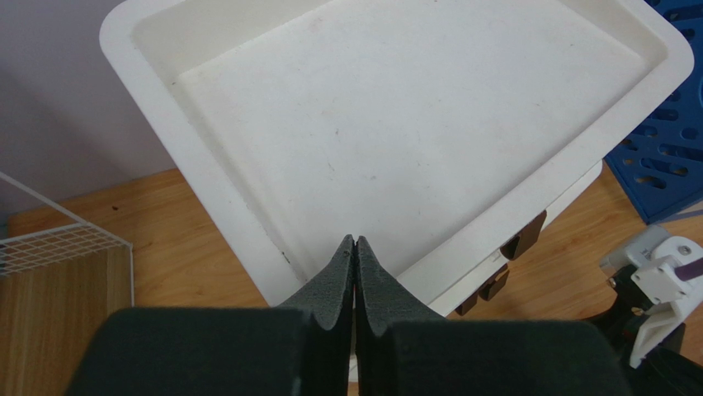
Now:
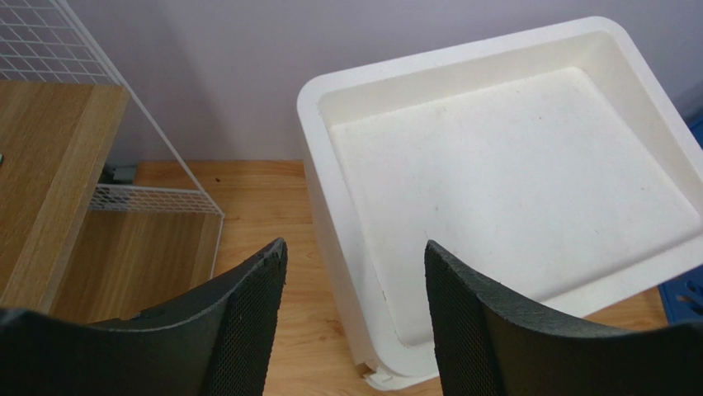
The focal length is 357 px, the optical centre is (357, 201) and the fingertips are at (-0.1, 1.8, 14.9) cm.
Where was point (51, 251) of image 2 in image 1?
out of view
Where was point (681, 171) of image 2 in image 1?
[606, 11]
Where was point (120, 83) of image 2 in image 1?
out of view
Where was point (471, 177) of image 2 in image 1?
[371, 85]
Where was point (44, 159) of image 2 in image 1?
out of view
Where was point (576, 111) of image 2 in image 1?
out of view
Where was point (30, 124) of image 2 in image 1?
out of view
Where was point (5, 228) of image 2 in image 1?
out of view
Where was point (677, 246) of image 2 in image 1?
[629, 92]
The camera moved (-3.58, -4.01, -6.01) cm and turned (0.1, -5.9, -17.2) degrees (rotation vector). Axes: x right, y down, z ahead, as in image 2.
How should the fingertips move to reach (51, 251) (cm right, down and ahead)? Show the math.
Match in image 1: out of view, so can't triangulate
Depth: about 20.9 cm
Right of the camera: about -18.2 cm
Down from the camera: about 2.9 cm
Offset = (right, down, depth) - fingertips = (-18.2, 2.9, 20.9) - (-0.1, 1.8, 14.9) = (-18.1, 1.1, 6.0) cm
Is that point where the fingertips would close? no
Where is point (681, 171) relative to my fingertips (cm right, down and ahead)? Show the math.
Match in image 1: (606, 11)
Lens distortion: small
Without the rotation = (606, 11) rotated by (-0.1, 5.9, 17.2) degrees = (716, 90)
Disparity in y = 90 - 171 = -81 px
Pixels from centre = 90 - 201 = -111 px
Depth = (focal length * move down - pixels from centre * move ahead) / disparity = (357 * (-4.01) - (-111) * (-6.01)) / (-81) = (-1431.57 - 667.11) / (-81) = -2098.68 / (-81) = 25.9 cm
Right of the camera: about 23.9 cm
Down from the camera: about -2.2 cm
Offset = (right, down, depth) - fingertips = (23.9, -2.2, 25.9) - (-0.1, 1.8, 14.9) = (24.0, -4.0, 11.0) cm
Is that point where the fingertips would close? no
